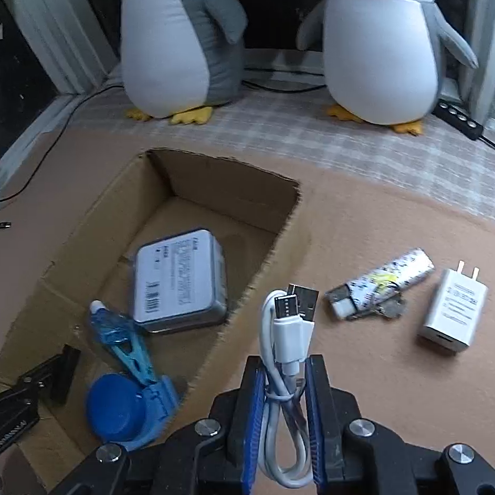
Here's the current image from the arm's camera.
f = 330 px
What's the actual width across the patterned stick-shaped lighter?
0.038 metres

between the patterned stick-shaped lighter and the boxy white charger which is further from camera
the patterned stick-shaped lighter

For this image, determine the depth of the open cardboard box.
0.183 metres

